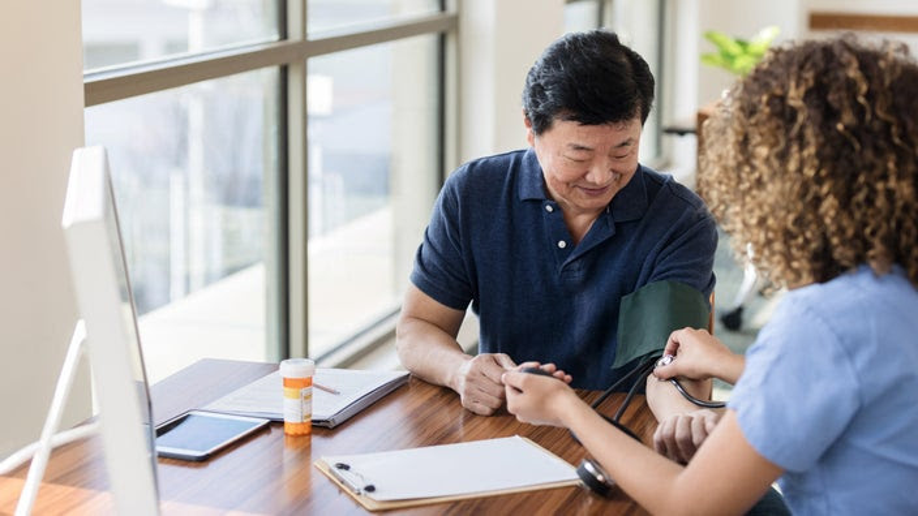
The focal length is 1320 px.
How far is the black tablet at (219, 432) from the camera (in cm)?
185.4
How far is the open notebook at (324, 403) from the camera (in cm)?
200.8
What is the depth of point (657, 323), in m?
2.100
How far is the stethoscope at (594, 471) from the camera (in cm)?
187.0
